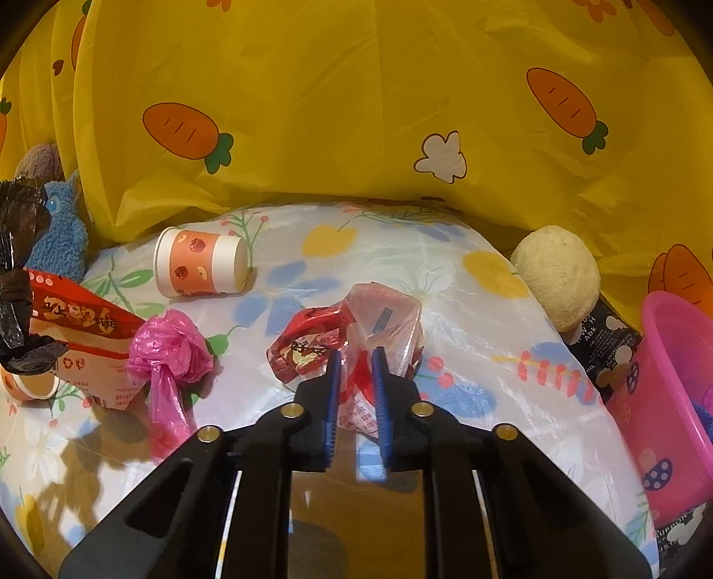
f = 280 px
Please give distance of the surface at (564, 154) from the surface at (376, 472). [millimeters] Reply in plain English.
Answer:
Approximately 473 millimetres.
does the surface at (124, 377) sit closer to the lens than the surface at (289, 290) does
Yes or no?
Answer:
yes
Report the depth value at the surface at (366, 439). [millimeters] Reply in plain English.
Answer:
The depth is 144 millimetres.
